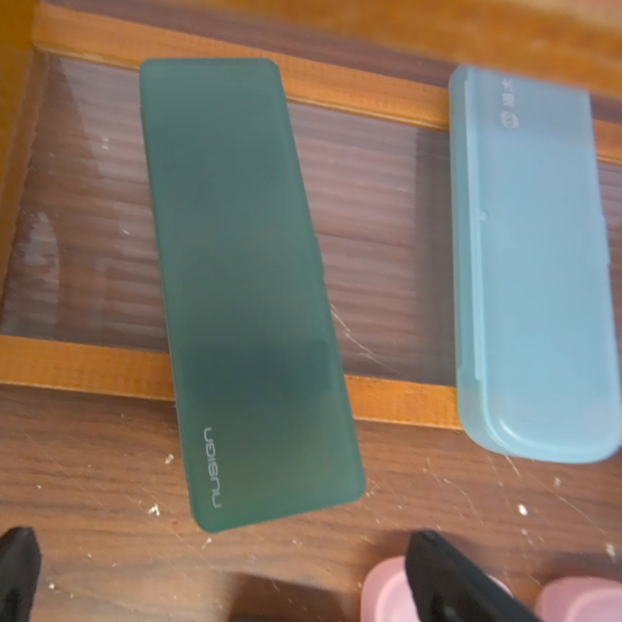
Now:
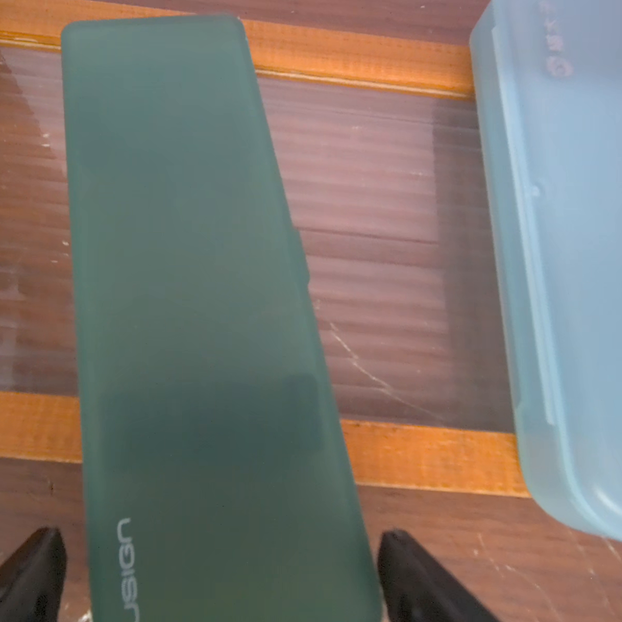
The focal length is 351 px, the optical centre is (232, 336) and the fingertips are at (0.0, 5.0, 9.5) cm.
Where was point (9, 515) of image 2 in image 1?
[94, 438]
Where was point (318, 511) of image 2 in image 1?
[327, 428]
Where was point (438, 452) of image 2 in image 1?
[403, 398]
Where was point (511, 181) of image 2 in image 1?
[468, 207]
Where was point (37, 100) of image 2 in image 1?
[95, 107]
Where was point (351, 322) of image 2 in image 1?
[346, 304]
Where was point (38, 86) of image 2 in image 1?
[92, 95]
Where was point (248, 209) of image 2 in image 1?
[281, 220]
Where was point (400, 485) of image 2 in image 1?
[376, 419]
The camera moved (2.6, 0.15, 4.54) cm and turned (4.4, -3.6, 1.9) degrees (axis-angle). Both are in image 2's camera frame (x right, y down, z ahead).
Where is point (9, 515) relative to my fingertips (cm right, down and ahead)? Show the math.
Same point in image 1: (94, 438)
Lens distortion: small
Without the rotation = (94, 438) rotated by (-4.4, 3.6, -1.9) degrees = (120, 470)
Shift in x = 120 - 9 = 111 px
Pixels from centre = 120 - 232 = -112 px
Depth = (focal length * move right - pixels from centre * move ahead) / shift = (351 * 2.6 - (-112) * 4.54) / 111 = (912.6 - (-508.48)) / 111 = 1421.08 / 111 = 12.8 cm
Right of the camera ≈ -8.1 cm
Down from the camera ≈ 6.1 cm
Offset = (right, down, depth) - fingertips = (-8.1, 6.1, 12.8) - (0.0, 5.0, 9.5) = (-8.1, 1.1, 3.3) cm
Between the fingers? no
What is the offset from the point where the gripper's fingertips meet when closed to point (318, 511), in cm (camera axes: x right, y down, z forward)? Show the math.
Same point in image 1: (327, 428)
Lens distortion: small
Without the rotation = (327, 428) rotated by (-4.4, 3.6, -1.9) degrees = (357, 456)
Shift in y = 456 - 511 = -55 px
Pixels from centre = 456 - 336 = 120 px
Depth = (focal length * move down - pixels from centre * move ahead) / shift = (351 * 0.15 - 120 * 4.54) / (-55) = (52.65 - 544.8) / (-55) = -492.15 / (-55) = 8.9 cm
Right of the camera ≈ 2.2 cm
Down from the camera ≈ 4.2 cm
Offset = (right, down, depth) - fingertips = (2.2, 4.2, 8.9) - (0.0, 5.0, 9.5) = (2.2, -0.8, -0.6) cm
Between the fingers? maybe
